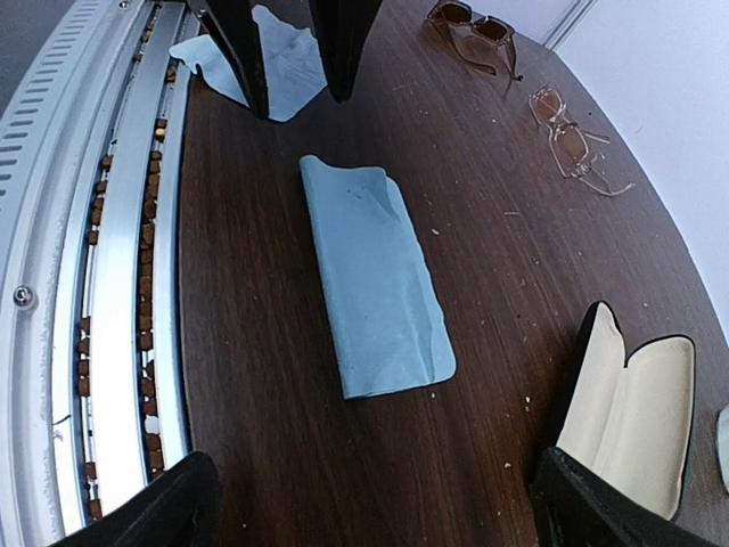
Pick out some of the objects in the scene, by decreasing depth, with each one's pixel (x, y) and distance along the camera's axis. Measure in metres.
brown sunglasses: [488, 34]; 0.495 m
brown sunglasses: [570, 148]; 0.374 m
light blue cloth: [386, 319]; 0.195 m

